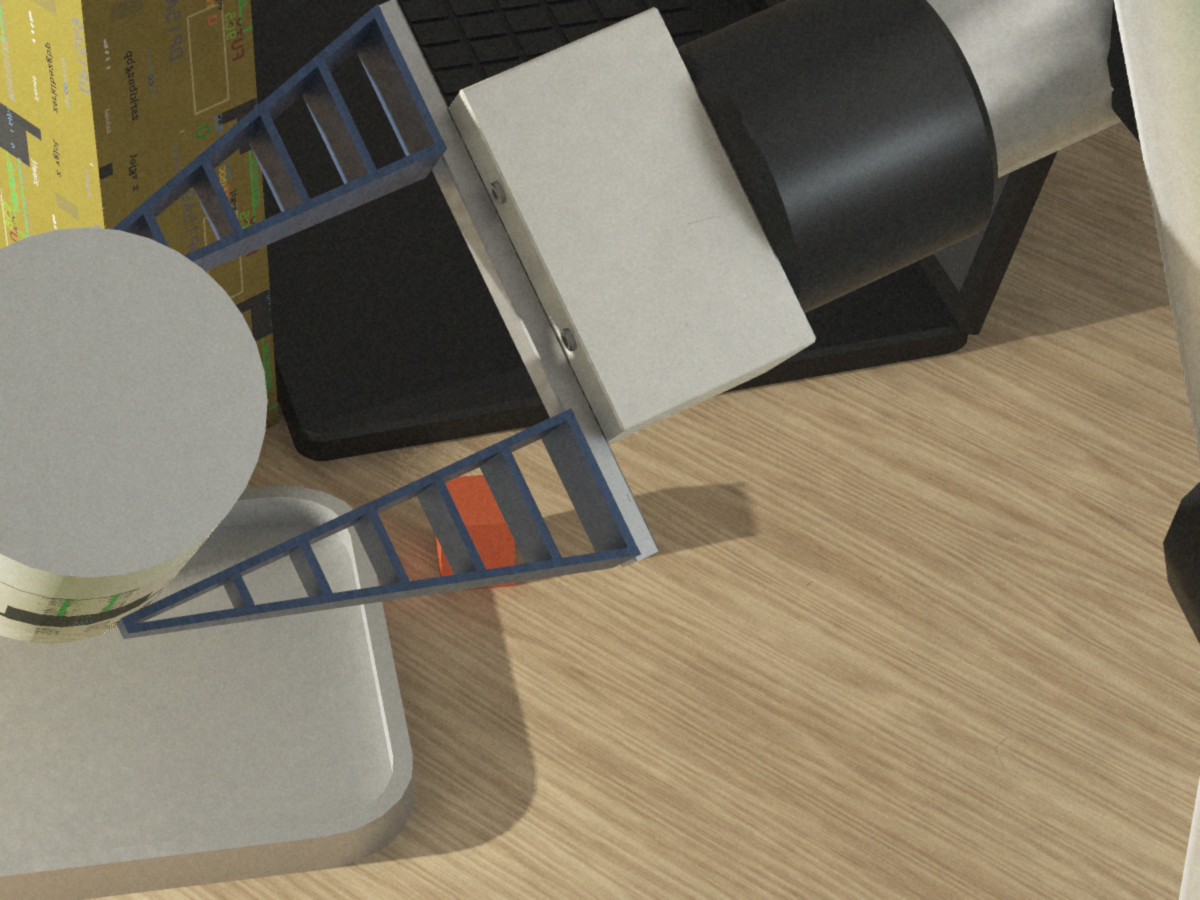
Compute the norm of the vector from the spot at pixel column 334, row 433 to the spot at pixel column 788, row 370.
A) 0.339 m
B) 0.036 m
C) 0.076 m
D) 0.161 m
D
From where this photo was taken, how far away is the spot at pixel column 1019, row 246?
A) 0.584 m
B) 1.185 m
C) 2.402 m
B
What's the distance from my viewpoint to the spot at pixel column 804, row 357?
A) 1.111 m
B) 1.725 m
A
depth of the spot at pixel column 334, row 433
A) 0.382 m
B) 1.073 m
C) 1.797 m
D) 0.640 m
B
